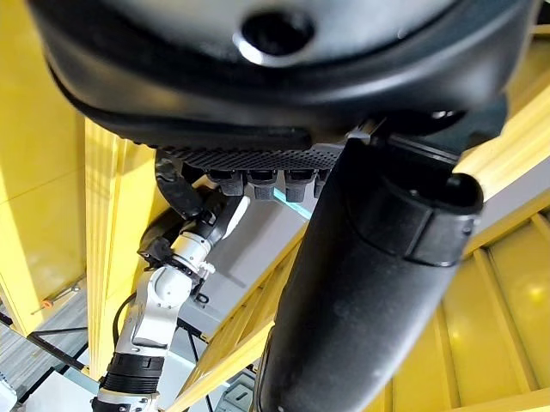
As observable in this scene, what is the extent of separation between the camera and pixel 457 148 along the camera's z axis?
55mm

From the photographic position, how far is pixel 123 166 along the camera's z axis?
40.2cm

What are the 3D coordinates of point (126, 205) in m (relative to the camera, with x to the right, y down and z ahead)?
(-0.298, -0.027, 0.484)

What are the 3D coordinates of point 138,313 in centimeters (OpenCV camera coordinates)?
(-18.1, 11.4, 31.9)

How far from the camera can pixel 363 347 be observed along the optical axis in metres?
0.07

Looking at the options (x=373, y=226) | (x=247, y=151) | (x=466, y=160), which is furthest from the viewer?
(x=466, y=160)

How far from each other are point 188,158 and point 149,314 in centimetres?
29.9

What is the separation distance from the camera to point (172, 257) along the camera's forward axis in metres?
0.34

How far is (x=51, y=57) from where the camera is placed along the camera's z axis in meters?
0.05

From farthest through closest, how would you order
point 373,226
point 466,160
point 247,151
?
point 466,160, point 247,151, point 373,226

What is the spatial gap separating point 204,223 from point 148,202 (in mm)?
241

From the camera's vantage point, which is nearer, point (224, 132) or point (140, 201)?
point (224, 132)

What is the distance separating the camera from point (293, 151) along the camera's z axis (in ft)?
0.27

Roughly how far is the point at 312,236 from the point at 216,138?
35 mm

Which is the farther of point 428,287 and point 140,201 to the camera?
point 140,201

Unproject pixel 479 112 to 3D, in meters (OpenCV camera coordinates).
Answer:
(0.038, -0.021, 0.051)

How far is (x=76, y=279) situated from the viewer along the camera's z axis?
3.904ft

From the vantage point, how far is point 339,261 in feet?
0.21

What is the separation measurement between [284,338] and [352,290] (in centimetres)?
3.2

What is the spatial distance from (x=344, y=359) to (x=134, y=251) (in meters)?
0.69

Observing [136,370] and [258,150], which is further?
[136,370]

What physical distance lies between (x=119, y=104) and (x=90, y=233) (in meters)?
0.58

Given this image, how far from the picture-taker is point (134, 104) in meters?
0.05
